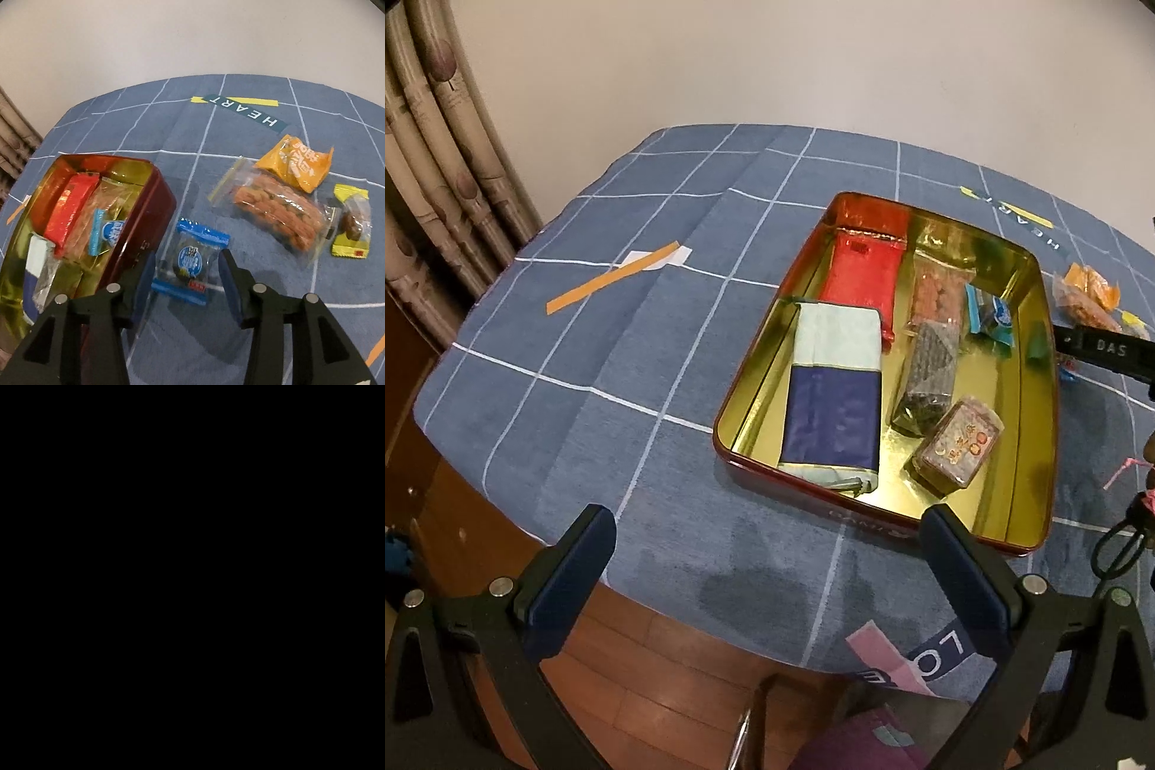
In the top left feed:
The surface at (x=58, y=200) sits 19.9 centimetres from the camera.
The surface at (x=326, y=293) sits 9.5 centimetres from the camera.
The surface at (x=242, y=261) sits 12.9 centimetres from the camera.
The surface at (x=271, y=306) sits 5.9 centimetres from the camera.
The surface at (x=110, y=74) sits 37.0 centimetres from the camera.
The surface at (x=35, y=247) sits 15.3 centimetres from the camera.
